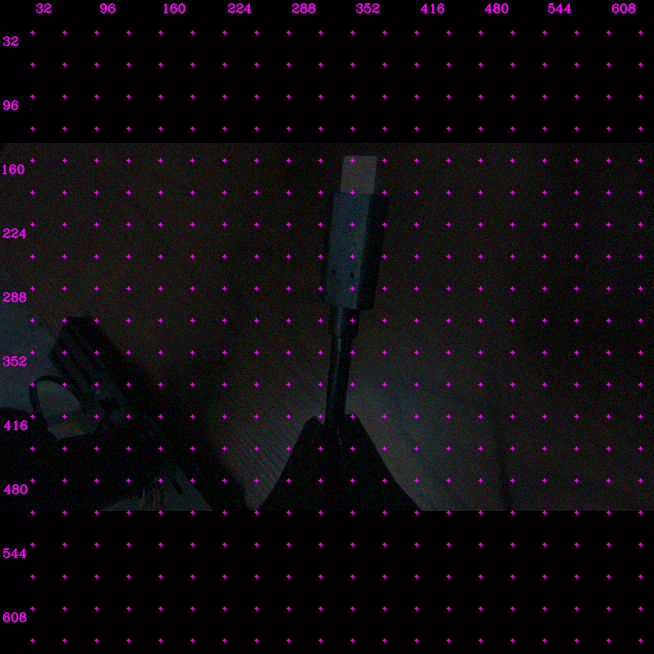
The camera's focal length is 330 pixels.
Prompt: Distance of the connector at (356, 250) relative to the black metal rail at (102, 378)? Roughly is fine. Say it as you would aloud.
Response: fourteen inches

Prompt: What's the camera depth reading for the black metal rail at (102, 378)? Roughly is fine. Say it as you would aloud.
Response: thirteen inches

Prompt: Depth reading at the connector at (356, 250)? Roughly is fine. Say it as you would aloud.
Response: three inches

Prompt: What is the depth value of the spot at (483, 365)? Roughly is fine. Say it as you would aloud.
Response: nine inches

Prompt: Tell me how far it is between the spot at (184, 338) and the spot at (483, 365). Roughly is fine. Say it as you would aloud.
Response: eleven inches

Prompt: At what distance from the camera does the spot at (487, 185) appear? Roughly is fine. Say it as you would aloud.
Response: nine inches

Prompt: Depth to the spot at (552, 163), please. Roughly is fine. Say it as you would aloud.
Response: eight inches

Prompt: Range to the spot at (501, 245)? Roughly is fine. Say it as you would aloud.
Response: nine inches

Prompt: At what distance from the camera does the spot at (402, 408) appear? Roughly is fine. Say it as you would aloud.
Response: nine inches

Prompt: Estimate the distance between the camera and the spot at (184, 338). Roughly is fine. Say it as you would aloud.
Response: thirteen inches

